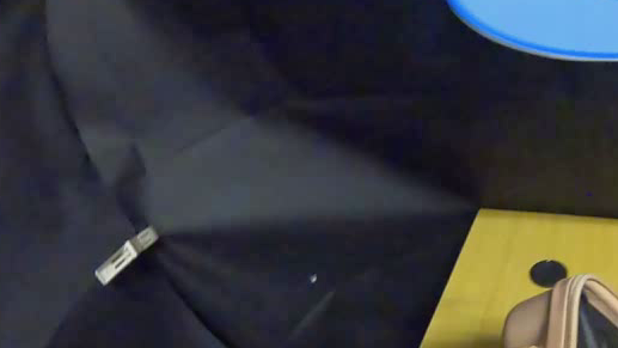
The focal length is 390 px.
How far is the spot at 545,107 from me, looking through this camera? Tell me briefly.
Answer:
I'd say 371 millimetres.
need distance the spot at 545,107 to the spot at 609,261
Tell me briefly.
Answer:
That's roughly 236 millimetres.
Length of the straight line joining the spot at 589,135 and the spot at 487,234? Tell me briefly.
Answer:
I'd say 216 millimetres.
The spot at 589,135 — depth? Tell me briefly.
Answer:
358 millimetres.
